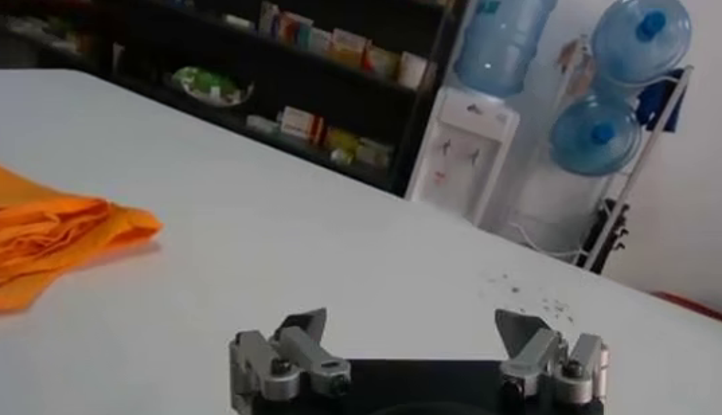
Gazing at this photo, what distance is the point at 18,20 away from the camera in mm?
2373

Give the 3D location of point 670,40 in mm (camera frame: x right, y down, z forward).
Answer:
(887, -479, 1201)

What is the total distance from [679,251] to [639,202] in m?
0.283

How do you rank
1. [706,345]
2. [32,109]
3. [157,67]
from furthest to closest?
[157,67], [32,109], [706,345]

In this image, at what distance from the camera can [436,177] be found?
165.3 centimetres

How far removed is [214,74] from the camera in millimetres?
2067

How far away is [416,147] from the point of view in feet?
6.306

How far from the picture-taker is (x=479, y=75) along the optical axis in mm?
1561

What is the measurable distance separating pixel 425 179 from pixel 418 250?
3.721 feet

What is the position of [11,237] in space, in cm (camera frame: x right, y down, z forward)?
(-26.5, 2.3, 35.1)

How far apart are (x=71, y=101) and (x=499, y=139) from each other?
122.4cm

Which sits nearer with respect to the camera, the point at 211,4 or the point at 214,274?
the point at 214,274

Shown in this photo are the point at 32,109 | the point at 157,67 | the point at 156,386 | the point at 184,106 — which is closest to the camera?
the point at 156,386

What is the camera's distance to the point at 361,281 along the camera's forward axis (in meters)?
0.456

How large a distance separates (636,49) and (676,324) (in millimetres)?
1022

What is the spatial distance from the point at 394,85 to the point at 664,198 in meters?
1.202

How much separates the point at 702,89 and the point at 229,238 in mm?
1854

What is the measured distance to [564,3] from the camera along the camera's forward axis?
162.8 centimetres

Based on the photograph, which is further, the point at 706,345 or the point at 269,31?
the point at 269,31

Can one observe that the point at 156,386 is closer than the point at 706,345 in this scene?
Yes

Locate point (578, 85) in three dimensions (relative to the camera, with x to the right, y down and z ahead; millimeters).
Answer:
(749, -420, 1465)

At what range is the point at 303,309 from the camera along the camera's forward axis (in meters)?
0.392

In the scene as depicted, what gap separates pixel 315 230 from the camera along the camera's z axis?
0.532 meters
